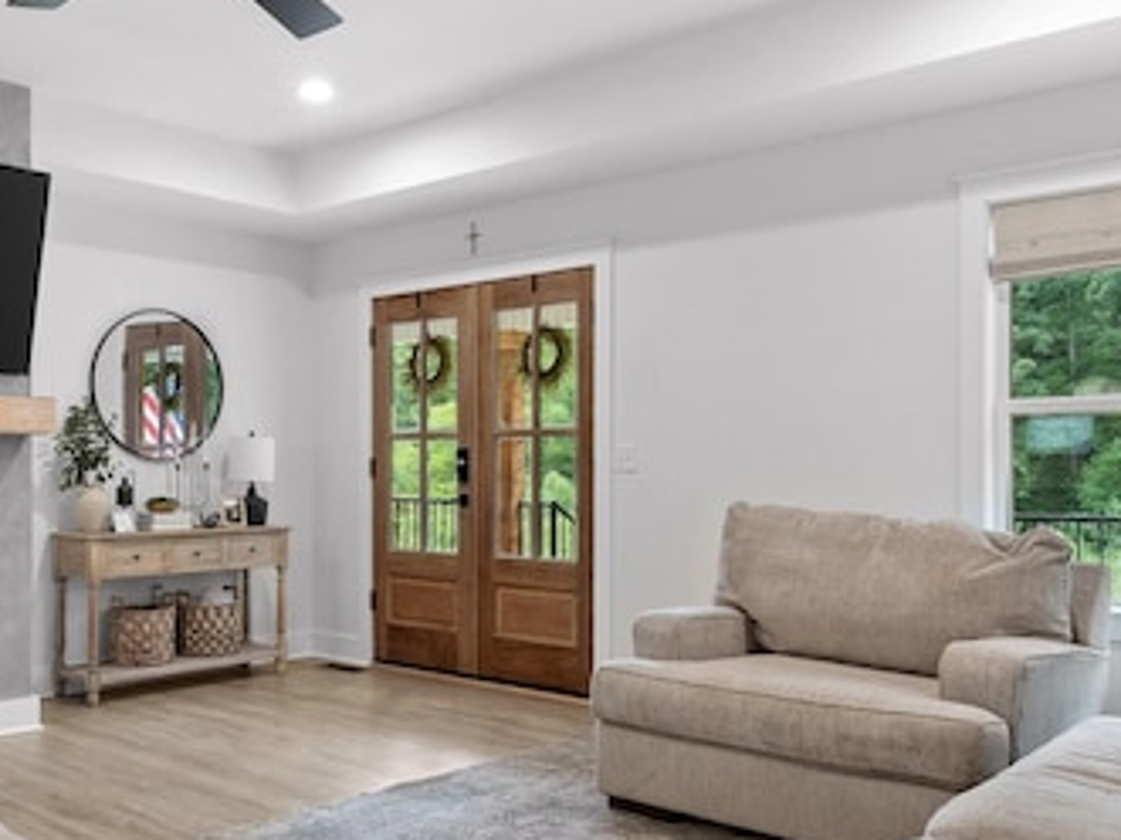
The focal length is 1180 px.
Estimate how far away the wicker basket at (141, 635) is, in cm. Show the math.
Edges: (107, 635), (176, 635)
True size ≈ 32.1 cm
Size in pixels = 176 − 107 = 69 px
Depth = focal length × true size ÷ size in pixels = 1180 × 32.1 ÷ 69 = 549.0 cm
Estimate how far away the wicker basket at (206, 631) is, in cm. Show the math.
Edges: (177, 628), (244, 628)
True size ≈ 32.4 cm
Size in pixels = 244 − 177 = 67 px
Depth = focal length × true size ÷ size in pixels = 1180 × 32.4 ÷ 67 = 570.6 cm
